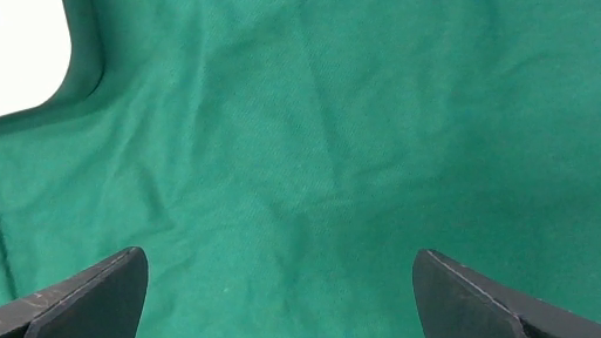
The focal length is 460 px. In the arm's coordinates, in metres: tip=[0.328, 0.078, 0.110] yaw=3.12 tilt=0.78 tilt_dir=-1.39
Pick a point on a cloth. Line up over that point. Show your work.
Cloth: pixel (333, 95)
Spot straight below the gripper: (313, 205)
Gap right in the image ≈ 0.010 m
Gap up in the image ≈ 0.059 m
Image right, in the arm's axes = (cos(yaw), sin(yaw)) = (cos(3.12), sin(3.12)) = (-1.000, 0.022)
Image up, in the arm's axes = (-sin(yaw), cos(yaw)) = (-0.022, -1.000)
Move = gap right · image right + gap up · image up = 0.010 · (-1.000, 0.022) + 0.059 · (-0.022, -1.000) = (-0.011, -0.059) m
Target = tip + move = (0.328, 0.078) + (-0.011, -0.059) = (0.317, 0.019) m
Length of the move = √((-0.011)² + (-0.059)²) = 0.060 m
Lined up before moving (within 0.02 m)? 0.060 ≥ 0.02, so no
